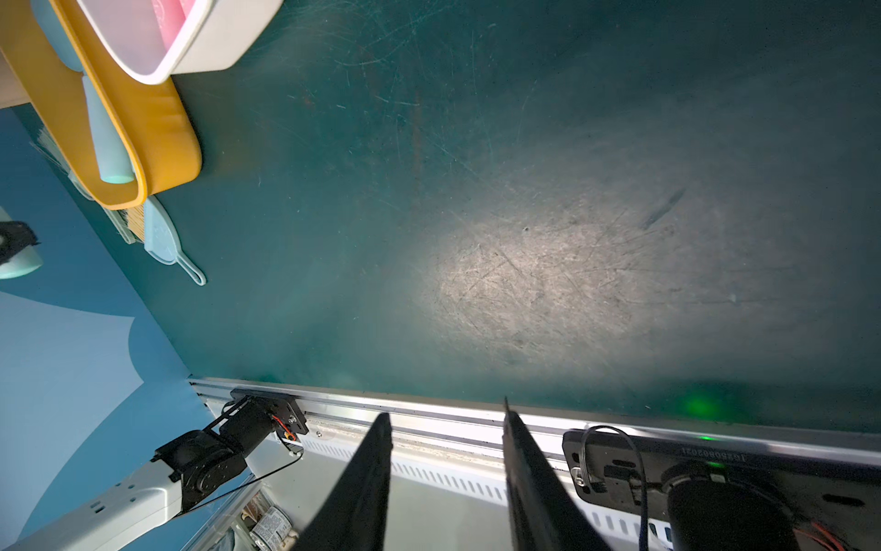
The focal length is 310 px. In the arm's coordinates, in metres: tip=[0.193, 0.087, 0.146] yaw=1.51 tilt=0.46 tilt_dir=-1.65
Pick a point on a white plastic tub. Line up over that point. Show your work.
White plastic tub: pixel (224, 25)
Going straight down, the gripper lands at: (534, 255)
Offset right in the image ≈ -0.206 m
Offset up in the image ≈ 0.127 m
Image right, in the arm's axes = (cos(yaw), sin(yaw)) = (cos(1.51), sin(1.51)) = (0.061, 0.998)
Image up, in the arm's axes = (-sin(yaw), cos(yaw)) = (-0.998, 0.061)
Move = offset right · image right + offset up · image up = -0.206 · (0.061, 0.998) + 0.127 · (-0.998, 0.061) = (-0.139, -0.198) m
Target = tip + move = (0.193, 0.087) + (-0.139, -0.198) = (0.054, -0.111) m
Length of the move = √((-0.139)² + (-0.198)²) = 0.242 m
Lined up already (within 0.02 m)? 0.242 ≥ 0.02, so no
